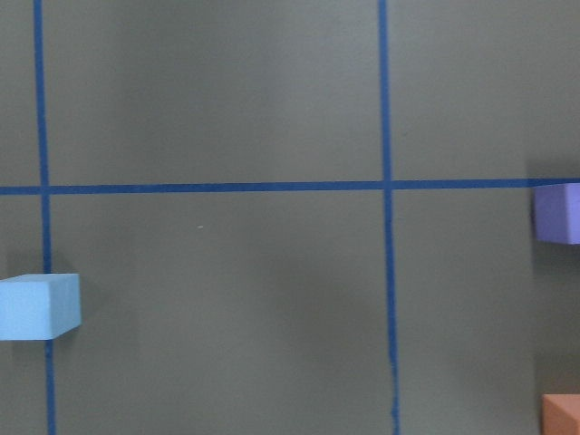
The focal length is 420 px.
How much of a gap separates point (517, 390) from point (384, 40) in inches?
16.84

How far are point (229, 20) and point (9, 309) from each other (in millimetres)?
402

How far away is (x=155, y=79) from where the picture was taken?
495 millimetres

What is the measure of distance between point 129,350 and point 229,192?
0.222m

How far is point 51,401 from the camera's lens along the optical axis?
1.638 ft

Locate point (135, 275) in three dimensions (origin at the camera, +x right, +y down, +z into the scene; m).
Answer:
(-0.183, 0.070, 0.495)

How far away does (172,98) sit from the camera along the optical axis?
1.621 ft

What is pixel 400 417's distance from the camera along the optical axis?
480 mm

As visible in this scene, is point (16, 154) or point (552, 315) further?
point (16, 154)

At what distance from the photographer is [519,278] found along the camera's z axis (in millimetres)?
473

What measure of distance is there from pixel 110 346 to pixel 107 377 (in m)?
0.037

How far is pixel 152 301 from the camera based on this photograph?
494mm

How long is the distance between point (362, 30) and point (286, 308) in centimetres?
33.5

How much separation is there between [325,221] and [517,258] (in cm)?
22.1

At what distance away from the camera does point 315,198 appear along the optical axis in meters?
0.486

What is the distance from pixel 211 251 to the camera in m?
0.491

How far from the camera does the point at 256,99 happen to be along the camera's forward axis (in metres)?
0.489

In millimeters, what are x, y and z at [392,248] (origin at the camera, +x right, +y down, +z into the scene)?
(118, 38, 481)

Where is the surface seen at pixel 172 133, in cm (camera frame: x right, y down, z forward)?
(-13.9, -9.7, 49.4)
